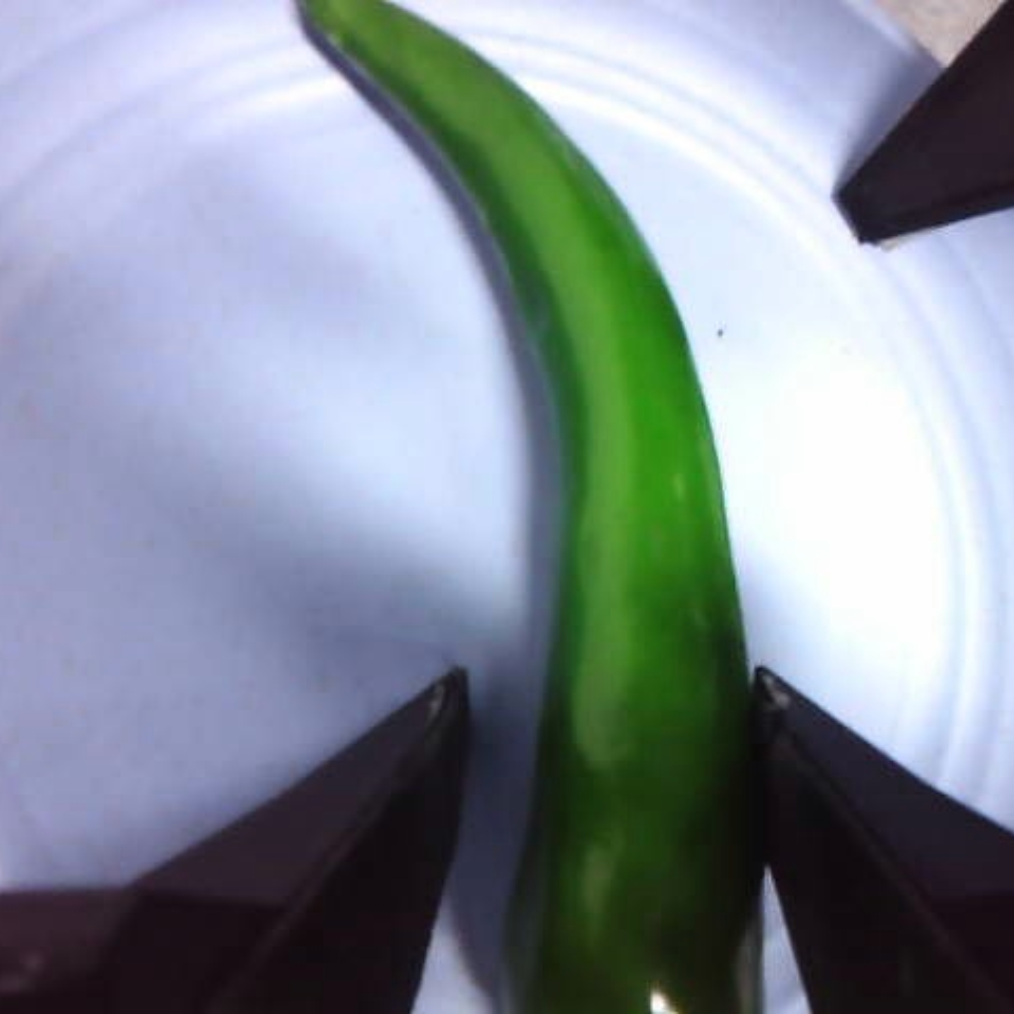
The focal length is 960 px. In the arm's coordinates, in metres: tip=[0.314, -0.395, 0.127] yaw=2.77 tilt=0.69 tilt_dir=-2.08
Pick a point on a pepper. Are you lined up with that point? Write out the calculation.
Pepper: at (639, 548)
Where the gripper would land if lowered straight down: (609, 702)
Offset right in the image ≈ 0.002 m
Offset up in the image ≈ 0.018 m
Image right, in the arm's axes = (cos(yaw), sin(yaw)) = (cos(2.77), sin(2.77)) = (-0.932, 0.363)
Image up, in the arm's axes = (-sin(yaw), cos(yaw)) = (-0.363, -0.932)
Move = offset right × image right + offset up × image up = 0.002 × (-0.932, 0.363) + 0.018 × (-0.363, -0.932) = (-0.008, -0.016) m
New position = tip + move = (0.314, -0.395) + (-0.008, -0.016) = (0.306, -0.411) m
Distance to move = √((-0.008)² + (-0.016)²) = 0.018 m
Lined up (within 0.02 m)? 0.018 < 0.02, so yes
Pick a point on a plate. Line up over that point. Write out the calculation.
Plate: at (172, 425)
Where the gripper would land if lowered straight down: (609, 702)
Offset right in the image ≈ -0.066 m
Offset up in the image ≈ 0.042 m
Image right, in the arm's axes = (cos(yaw), sin(yaw)) = (cos(2.77), sin(2.77)) = (-0.932, 0.363)
Image up, in the arm's axes = (-sin(yaw), cos(yaw)) = (-0.363, -0.932)
Move = offset right × image right + offset up × image up = -0.066 × (-0.932, 0.363) + 0.042 × (-0.363, -0.932) = (0.046, -0.063) m
New position = tip + move = (0.314, -0.395) + (0.046, -0.063) = (0.360, -0.458) m
Distance to move = √(0.046² + (-0.063)²) = 0.078 m
Lined up already (within 0.02 m)? 0.078 ≥ 0.02, so no
